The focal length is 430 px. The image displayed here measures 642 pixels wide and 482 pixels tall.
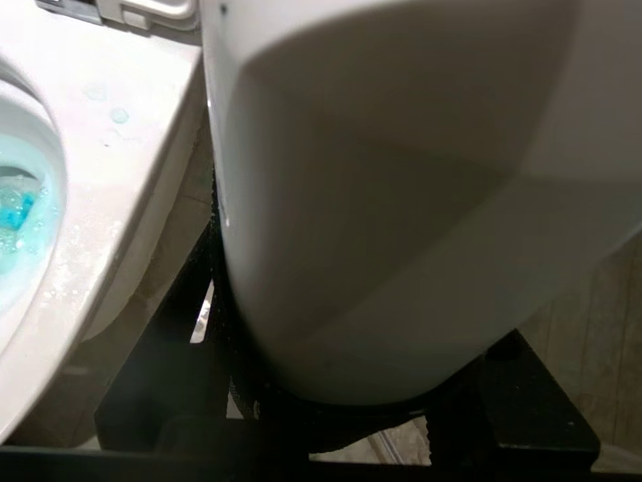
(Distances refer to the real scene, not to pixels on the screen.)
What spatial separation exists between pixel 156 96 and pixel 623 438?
3.208 feet

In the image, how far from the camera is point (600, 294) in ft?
3.007

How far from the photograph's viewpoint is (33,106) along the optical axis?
40.4 centimetres

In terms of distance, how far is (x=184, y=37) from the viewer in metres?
0.377

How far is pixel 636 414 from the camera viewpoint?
86.0 centimetres

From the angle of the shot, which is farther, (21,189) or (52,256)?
(21,189)

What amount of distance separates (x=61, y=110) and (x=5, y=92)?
0.111 m

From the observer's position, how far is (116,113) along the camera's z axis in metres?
0.359

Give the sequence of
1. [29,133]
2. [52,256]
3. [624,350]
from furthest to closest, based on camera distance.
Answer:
[624,350], [29,133], [52,256]

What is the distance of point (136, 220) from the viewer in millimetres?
361

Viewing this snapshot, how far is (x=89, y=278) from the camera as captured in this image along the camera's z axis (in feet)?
1.114

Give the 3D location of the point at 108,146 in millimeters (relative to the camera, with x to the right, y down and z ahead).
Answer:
(-182, -81, 355)

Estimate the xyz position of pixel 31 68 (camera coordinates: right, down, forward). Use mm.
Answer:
(-247, -148, 347)

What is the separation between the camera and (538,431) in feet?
0.246

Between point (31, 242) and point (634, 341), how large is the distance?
3.496 ft

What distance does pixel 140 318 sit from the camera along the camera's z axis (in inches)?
27.94

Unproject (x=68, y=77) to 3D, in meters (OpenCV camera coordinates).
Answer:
(-0.218, -0.141, 0.353)

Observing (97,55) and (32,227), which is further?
(32,227)

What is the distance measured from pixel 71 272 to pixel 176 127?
153 mm

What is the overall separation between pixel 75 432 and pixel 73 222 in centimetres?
48.1

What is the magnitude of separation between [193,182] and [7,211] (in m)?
0.331

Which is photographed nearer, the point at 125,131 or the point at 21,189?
the point at 125,131

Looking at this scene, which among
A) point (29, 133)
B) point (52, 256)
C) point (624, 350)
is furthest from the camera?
point (624, 350)
